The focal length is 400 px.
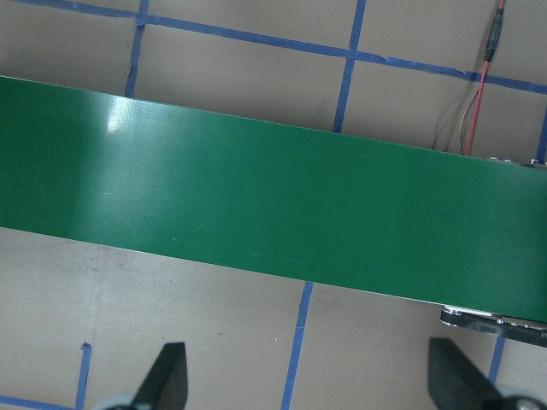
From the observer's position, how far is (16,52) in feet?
1.49

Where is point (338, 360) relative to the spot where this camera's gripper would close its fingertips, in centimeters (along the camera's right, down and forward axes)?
(6.4, 12.9, 31.6)

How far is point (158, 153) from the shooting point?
39.1cm

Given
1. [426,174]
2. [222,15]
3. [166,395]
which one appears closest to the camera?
[166,395]

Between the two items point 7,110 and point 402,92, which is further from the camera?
point 402,92

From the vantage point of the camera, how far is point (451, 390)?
0.12m

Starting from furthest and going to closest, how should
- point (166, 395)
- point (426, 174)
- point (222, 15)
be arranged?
point (222, 15), point (426, 174), point (166, 395)

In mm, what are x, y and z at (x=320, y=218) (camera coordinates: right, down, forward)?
(45, 13, 392)

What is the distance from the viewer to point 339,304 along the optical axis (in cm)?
47.1

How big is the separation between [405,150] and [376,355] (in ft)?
0.82

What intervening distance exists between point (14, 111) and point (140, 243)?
0.589 feet

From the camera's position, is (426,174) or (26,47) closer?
(426,174)

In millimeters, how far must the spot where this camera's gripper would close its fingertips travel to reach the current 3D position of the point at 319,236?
237

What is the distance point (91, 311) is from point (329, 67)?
40.0 cm

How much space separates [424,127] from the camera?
17.92 inches

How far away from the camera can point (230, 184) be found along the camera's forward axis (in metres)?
0.39

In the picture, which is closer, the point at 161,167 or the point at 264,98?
the point at 161,167

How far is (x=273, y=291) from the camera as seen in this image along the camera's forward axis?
47.1 centimetres

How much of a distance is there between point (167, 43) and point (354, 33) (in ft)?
0.69

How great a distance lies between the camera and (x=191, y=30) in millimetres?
450

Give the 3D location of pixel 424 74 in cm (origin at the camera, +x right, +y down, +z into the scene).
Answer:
(16.9, -14.8, 45.1)

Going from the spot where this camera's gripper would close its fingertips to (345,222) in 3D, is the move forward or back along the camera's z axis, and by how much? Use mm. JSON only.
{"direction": "forward", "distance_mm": 232}

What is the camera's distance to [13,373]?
0.48m

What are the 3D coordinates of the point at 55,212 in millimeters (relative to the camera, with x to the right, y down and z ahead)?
(-219, 7, 395)

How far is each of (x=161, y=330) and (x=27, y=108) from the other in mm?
282

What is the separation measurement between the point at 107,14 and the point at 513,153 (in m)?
0.49

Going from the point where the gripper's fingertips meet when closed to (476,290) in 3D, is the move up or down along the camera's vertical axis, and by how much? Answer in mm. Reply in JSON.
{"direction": "down", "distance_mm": 28}
